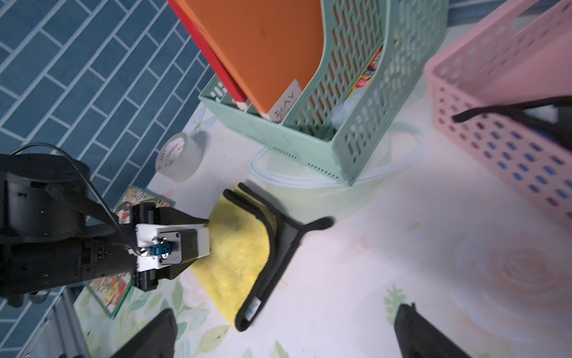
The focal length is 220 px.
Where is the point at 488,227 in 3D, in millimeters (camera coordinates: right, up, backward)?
(198, -45, -221)

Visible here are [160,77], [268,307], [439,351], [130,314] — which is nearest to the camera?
[439,351]

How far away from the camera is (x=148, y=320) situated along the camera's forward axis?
36.3 centimetres

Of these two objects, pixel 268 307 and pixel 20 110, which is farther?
pixel 20 110

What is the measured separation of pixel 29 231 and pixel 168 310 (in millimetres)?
189

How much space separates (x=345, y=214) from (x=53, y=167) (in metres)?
0.305

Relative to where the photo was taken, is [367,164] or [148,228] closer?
[148,228]

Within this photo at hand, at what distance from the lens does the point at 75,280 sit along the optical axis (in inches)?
8.28

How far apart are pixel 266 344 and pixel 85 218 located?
238 millimetres

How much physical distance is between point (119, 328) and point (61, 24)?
55.4 cm

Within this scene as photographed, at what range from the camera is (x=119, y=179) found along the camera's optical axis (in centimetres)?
56.1

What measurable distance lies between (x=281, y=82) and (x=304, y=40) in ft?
0.175

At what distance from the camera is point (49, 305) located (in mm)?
498

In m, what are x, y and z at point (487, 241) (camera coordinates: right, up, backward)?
(0.194, -0.056, -0.216)

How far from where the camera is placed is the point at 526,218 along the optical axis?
0.695 feet

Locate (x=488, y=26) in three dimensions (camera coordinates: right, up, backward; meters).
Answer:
(0.193, 0.135, -0.222)

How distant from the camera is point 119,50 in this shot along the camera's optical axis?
509 mm

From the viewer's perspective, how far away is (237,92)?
31.7 centimetres

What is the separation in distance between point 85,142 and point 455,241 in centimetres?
69.8

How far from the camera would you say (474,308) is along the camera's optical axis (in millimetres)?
199

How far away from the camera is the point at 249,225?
33.6cm

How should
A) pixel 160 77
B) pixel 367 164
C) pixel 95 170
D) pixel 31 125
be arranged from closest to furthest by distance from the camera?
pixel 367 164
pixel 31 125
pixel 95 170
pixel 160 77

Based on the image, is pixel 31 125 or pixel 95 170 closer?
pixel 31 125
